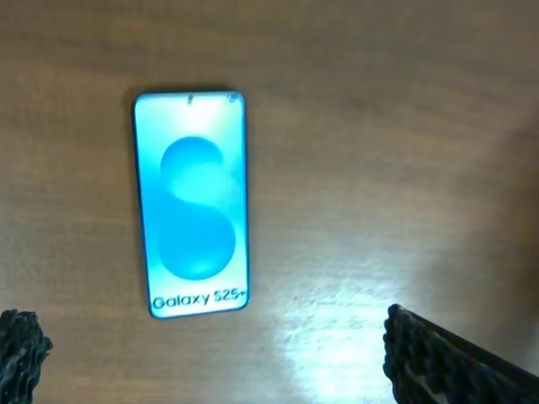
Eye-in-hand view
Prompt: Compared with the jaws, is the phone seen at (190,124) on the left or the right?
[1] right
[2] left
Response: [2] left

Prompt: In the wrist-mounted camera's frame, is an up or a down shift needed to point at the phone?
[1] down
[2] up
Response: [2] up

